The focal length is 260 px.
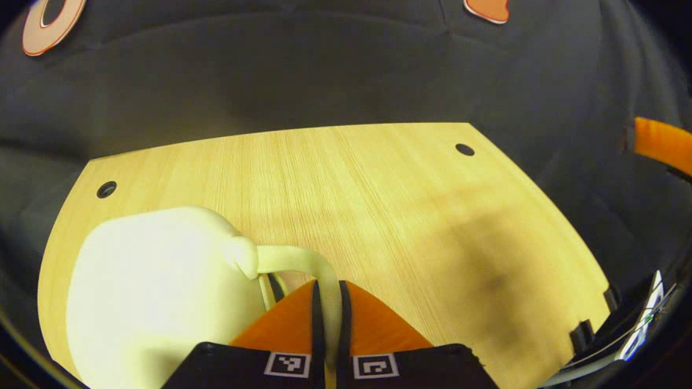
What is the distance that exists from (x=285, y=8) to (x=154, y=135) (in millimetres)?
389

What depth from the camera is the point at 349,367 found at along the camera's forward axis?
0.065 meters

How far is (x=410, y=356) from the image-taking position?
0.066 m

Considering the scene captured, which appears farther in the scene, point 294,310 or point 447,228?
point 447,228

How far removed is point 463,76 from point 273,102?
1.411 ft

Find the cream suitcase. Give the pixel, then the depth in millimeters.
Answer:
[155, 285], 109 millimeters

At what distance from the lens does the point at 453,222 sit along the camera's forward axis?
33.0cm

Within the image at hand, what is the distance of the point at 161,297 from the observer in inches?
4.14

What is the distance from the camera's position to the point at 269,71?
354mm

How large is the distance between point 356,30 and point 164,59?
1.104 feet

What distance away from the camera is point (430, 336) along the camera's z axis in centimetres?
20.9

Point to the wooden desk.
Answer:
[380, 203]

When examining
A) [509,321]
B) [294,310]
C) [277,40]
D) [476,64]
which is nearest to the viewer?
[294,310]

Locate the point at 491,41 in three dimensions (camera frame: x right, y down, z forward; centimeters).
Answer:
(34.6, -39.2, 40.2)

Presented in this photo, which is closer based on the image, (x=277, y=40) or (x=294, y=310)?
(x=294, y=310)

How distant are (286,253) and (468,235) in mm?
270

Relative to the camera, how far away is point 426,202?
0.354m

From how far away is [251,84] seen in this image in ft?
1.220

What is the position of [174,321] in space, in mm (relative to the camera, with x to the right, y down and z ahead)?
(-93, 82, 98)
